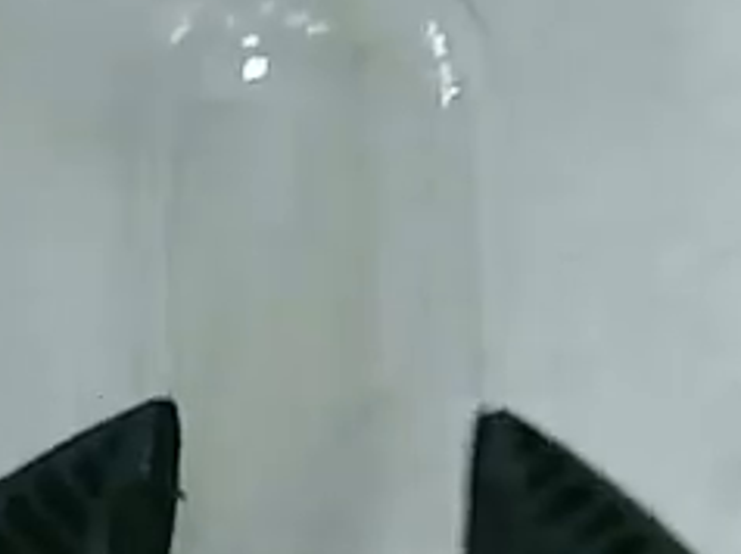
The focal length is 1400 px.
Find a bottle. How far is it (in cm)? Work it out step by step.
Position in the image: (309, 188)
Edges: (154, 352), (481, 349)
Apparent size = √((481 − 154)² + (352 − 349)²) = 327 px
True size ≈ 3.6 cm
Distance from the camera = focal length × true size / apparent size = 1400 × 3.6 / 327 = 15.4 cm
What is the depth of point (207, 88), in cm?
15.0
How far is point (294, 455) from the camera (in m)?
0.16
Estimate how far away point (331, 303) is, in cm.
15.5
